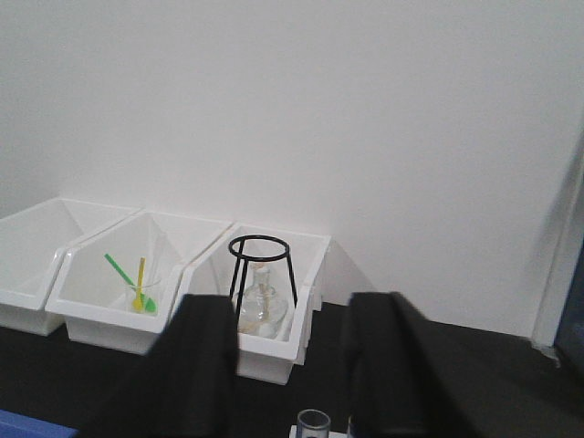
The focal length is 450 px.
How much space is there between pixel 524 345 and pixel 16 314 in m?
0.688

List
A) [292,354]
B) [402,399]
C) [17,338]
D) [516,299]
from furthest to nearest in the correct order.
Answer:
[516,299] → [17,338] → [292,354] → [402,399]

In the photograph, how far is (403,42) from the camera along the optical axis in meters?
0.599

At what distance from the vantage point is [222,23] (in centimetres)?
64.2

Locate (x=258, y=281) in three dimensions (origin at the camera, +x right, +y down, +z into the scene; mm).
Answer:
(-41, 101, 595)

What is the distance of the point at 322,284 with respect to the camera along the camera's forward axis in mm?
702

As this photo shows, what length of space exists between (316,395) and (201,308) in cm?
46.0

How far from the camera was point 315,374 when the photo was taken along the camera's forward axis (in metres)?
0.552

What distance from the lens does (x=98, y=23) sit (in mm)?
680

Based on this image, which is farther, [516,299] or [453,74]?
[516,299]

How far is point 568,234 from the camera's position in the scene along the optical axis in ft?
2.007

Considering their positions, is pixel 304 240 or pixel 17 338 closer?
pixel 17 338

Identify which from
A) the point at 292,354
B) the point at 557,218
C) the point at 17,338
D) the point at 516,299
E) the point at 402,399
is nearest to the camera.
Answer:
the point at 402,399

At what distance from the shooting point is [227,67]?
2.157 ft

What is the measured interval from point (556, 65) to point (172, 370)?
637mm

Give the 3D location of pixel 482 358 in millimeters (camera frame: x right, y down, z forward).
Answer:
(260, 207, 616)

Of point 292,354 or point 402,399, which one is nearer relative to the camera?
point 402,399

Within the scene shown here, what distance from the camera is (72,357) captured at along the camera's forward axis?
1.812 feet

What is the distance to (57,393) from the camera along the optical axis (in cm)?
49.2

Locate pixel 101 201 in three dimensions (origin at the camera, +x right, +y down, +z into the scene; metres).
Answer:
(-0.316, -0.006, 0.764)

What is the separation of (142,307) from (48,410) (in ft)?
0.603

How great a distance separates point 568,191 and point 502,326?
218 millimetres

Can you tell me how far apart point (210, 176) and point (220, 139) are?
62 millimetres
